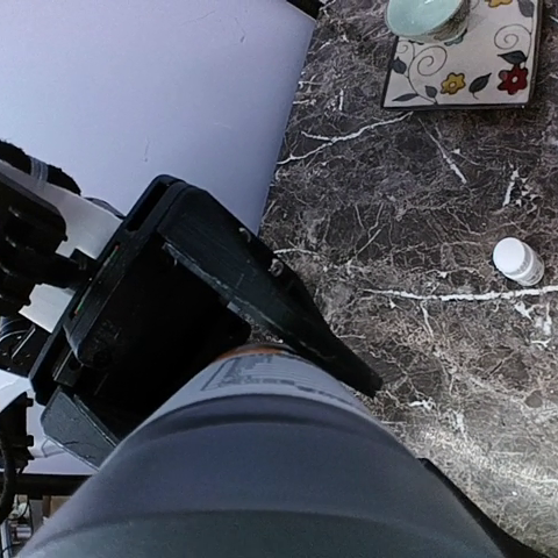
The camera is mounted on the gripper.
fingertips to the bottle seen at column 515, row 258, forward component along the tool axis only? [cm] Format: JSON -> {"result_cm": 19.7}
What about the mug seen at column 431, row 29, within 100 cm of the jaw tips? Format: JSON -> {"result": true}
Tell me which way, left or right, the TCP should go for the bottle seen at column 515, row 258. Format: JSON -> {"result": "right"}
